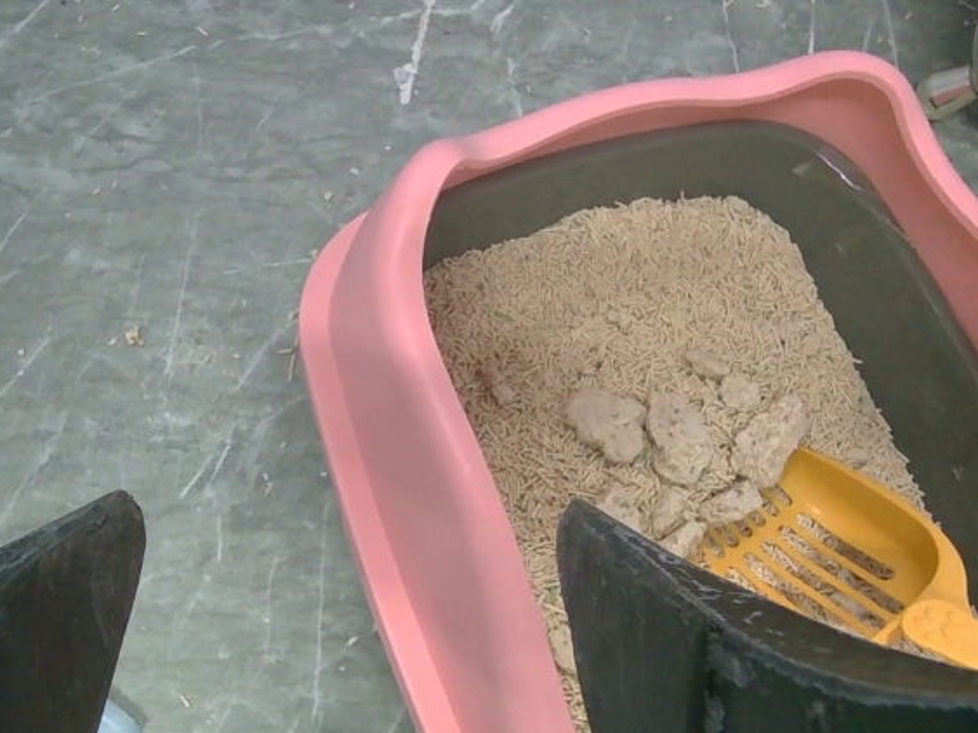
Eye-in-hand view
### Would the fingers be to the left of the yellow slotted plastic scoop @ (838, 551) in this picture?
yes

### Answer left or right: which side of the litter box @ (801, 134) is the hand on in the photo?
left

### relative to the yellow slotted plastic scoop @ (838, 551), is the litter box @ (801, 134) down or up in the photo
up

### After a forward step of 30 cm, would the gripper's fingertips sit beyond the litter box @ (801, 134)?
yes

